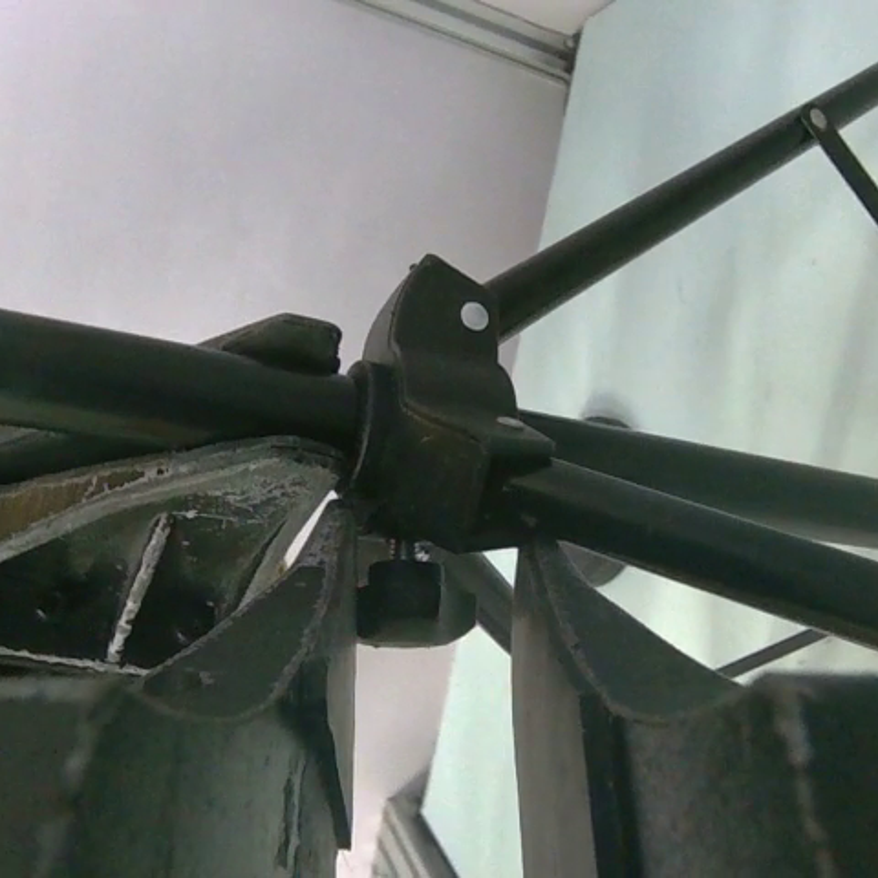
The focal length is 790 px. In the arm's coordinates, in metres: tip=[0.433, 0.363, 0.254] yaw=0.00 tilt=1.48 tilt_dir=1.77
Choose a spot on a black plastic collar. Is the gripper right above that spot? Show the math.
Black plastic collar: pixel (430, 394)
Going straight down, the gripper lands at: (444, 528)
Gap right in the image: about 0.011 m
Gap up in the image: about 0.021 m
Image right, in the arm's axes = (cos(yaw), sin(yaw)) = (cos(0.00), sin(0.00)) = (1.000, 0.000)
Image up, in the arm's axes = (-sin(yaw), cos(yaw)) = (0.000, 1.000)
Move = gap right * image right + gap up * image up = 0.011 * (1.000, 0.000) + 0.021 * (0.000, 1.000) = (0.011, 0.021) m
Target = tip + move = (0.433, 0.363) + (0.011, 0.021) = (0.444, 0.384) m
Length of the move = sqrt(0.011^2 + 0.021^2) = 0.024 m
Lined up (within 0.02 m)? 0.024 >= 0.02, so no
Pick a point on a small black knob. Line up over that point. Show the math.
Small black knob: pixel (403, 593)
Going straight down, the gripper lands at: (444, 528)
Gap right in the image: about 0.000 m
Gap up in the image: about -0.014 m
Image right, in the arm's axes = (cos(yaw), sin(yaw)) = (cos(0.00), sin(0.00)) = (1.000, 0.000)
Image up, in the arm's axes = (-sin(yaw), cos(yaw)) = (0.000, 1.000)
Move = gap right * image right + gap up * image up = 0.000 * (1.000, 0.000) + (-0.014) * (0.000, 1.000) = (0.000, -0.014) m
Target = tip + move = (0.433, 0.363) + (0.000, -0.014) = (0.433, 0.349) m
Length of the move = sqrt(0.000^2 + (-0.014)^2) = 0.014 m
Lined up before moving (within 0.02 m)? 0.014 < 0.02, so yes
